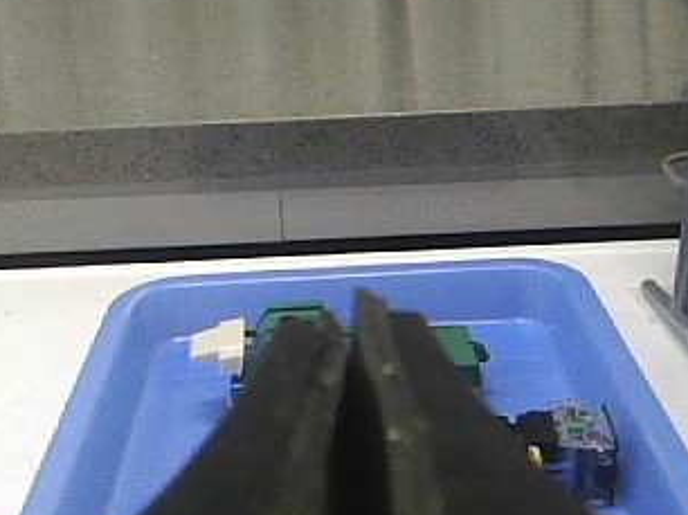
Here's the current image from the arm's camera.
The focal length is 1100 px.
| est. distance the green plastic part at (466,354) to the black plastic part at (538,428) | 73mm |
